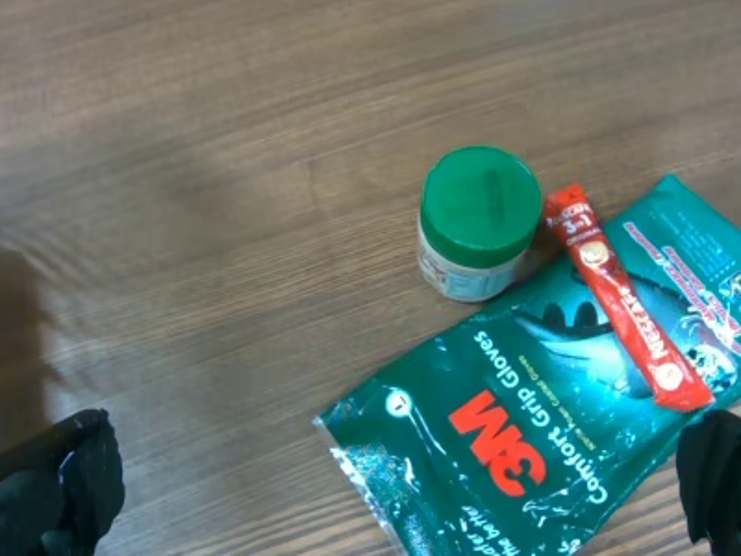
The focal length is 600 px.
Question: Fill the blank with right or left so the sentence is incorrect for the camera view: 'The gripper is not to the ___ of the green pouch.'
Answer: Left

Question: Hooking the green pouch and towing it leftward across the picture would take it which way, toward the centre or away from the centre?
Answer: Toward the centre

